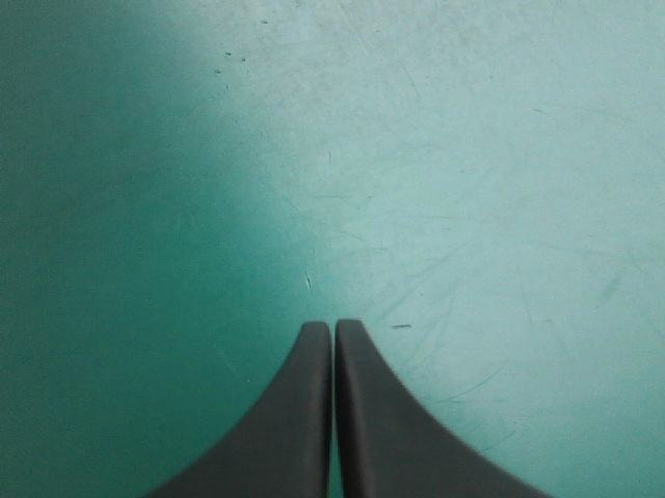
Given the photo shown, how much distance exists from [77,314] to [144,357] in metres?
0.044

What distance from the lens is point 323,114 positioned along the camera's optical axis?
28.3 cm

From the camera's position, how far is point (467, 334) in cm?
23.8

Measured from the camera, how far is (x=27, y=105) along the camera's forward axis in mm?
307

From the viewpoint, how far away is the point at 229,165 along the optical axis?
280 millimetres

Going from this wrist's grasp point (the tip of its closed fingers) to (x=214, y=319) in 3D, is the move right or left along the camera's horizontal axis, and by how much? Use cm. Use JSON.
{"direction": "left", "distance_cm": 5.8}

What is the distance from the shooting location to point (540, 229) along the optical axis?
0.250 m

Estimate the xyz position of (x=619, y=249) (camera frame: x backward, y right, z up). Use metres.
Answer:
(-0.243, 0.136, -0.012)

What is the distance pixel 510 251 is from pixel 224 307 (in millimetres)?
142

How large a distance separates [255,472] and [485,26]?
0.283m

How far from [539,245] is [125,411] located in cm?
21.2

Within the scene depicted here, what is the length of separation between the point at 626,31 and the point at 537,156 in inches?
3.48

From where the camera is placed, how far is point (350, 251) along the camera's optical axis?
257 mm

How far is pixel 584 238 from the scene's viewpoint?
9.69 inches

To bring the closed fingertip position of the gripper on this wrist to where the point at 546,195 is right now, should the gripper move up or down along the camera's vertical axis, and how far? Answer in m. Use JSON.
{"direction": "up", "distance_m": 0.045}

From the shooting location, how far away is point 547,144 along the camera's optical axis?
0.263 meters

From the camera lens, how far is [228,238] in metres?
0.267

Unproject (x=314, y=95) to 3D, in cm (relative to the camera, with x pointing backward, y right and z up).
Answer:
(-28.7, -0.8, 7.1)

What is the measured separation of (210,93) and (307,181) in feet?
0.261

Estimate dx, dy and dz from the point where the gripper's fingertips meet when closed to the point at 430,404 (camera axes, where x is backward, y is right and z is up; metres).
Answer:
(-0.111, 0.044, -0.049)

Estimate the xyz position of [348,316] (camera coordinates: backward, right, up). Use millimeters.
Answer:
(-247, 10, -45)

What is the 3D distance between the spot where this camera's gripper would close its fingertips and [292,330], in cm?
13.1
